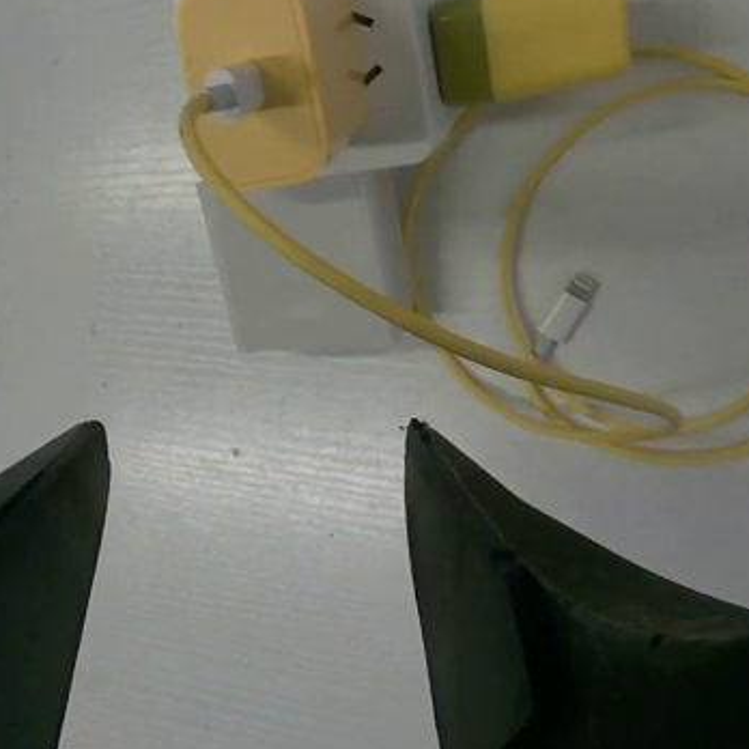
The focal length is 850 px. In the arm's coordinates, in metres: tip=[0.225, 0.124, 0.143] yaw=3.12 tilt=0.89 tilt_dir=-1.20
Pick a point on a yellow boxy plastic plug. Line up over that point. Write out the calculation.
Yellow boxy plastic plug: pixel (280, 22)
Spot straight below the gripper: (451, 367)
Gap right in the picture ≈ -0.005 m
Gap up in the picture ≈ 0.079 m
Picture right, in the arm's axes = (cos(yaw), sin(yaw)) = (cos(3.12), sin(3.12)) = (-1.000, 0.022)
Picture up, in the arm's axes = (-sin(yaw), cos(yaw)) = (-0.022, -1.000)
Move = gap right × picture right + gap up × picture up = -0.005 × (-1.000, 0.022) + 0.079 × (-0.022, -1.000) = (0.003, -0.079) m
Goal = tip + move = (0.225, 0.124) + (0.003, -0.079) = (0.228, 0.045) m
Distance to move = √(0.003² + (-0.079)²) = 0.079 m
Lined up before the move (within 0.02 m)? 0.079 ≥ 0.02, so no
